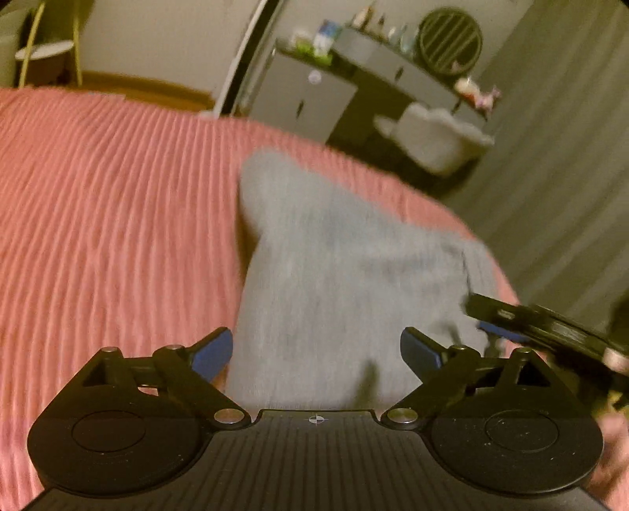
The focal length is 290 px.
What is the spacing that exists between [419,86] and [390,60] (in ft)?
0.649

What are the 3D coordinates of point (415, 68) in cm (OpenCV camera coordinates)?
(44.4, -88.3, 109.9)

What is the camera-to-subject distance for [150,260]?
0.721 ft

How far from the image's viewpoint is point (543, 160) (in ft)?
3.349

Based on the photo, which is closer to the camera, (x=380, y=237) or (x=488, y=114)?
(x=380, y=237)

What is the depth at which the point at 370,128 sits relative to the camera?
138.5cm

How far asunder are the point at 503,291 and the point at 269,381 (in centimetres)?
57.9

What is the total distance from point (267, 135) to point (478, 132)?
3.429 feet

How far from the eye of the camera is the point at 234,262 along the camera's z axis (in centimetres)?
26.4

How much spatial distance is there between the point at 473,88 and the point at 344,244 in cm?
175.7

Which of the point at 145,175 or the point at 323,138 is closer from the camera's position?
the point at 145,175

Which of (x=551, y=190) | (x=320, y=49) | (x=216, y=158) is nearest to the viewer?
(x=216, y=158)

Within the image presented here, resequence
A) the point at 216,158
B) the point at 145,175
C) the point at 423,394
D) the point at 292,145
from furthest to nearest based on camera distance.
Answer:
the point at 292,145
the point at 216,158
the point at 145,175
the point at 423,394

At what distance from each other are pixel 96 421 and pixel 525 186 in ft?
5.047

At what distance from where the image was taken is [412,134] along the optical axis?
1.199 metres

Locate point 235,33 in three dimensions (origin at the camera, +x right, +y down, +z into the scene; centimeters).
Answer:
(-44.9, -120.8, 117.7)

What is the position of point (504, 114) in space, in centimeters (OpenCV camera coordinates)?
(102.3, -79.9, 123.9)

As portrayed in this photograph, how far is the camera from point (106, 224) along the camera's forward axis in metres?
0.212

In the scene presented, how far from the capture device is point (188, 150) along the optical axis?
32.9 cm

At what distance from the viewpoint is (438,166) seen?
1.274 m

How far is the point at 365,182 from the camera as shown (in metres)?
0.475

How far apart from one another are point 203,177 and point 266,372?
9.52 inches

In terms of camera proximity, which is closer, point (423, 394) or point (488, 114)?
point (423, 394)
